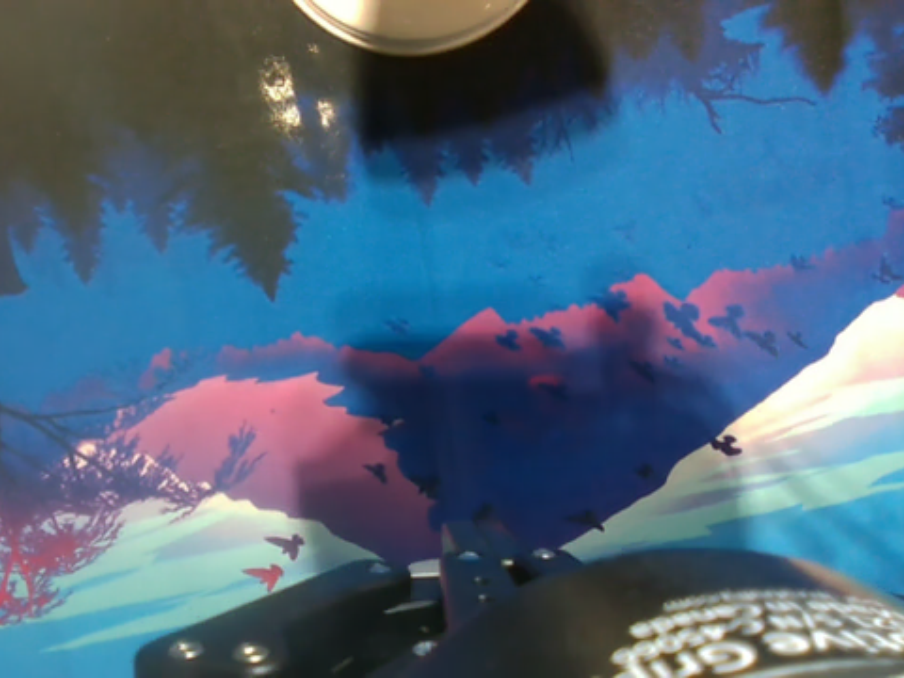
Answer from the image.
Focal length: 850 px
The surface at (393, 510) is 0 cm above the table.
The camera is 42 cm above the table.
